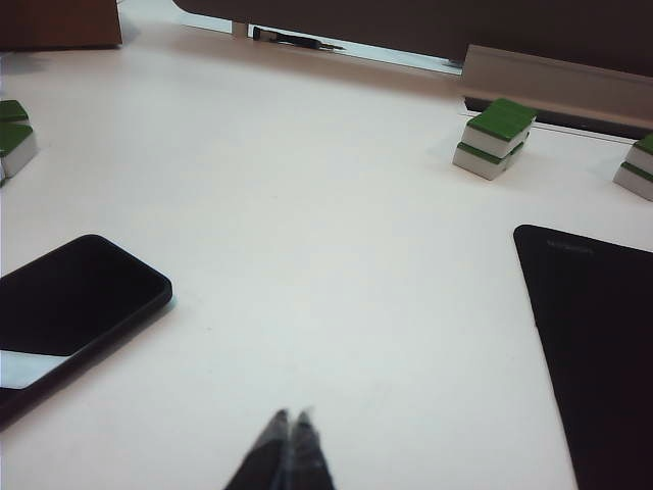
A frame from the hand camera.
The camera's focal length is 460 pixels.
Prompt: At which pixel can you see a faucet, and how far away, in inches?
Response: Not in this picture.

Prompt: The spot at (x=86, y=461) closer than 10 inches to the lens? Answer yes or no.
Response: Yes.

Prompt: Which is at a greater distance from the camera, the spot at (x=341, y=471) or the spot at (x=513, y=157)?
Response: spot at (x=513, y=157)

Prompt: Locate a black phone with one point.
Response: (x=71, y=306)

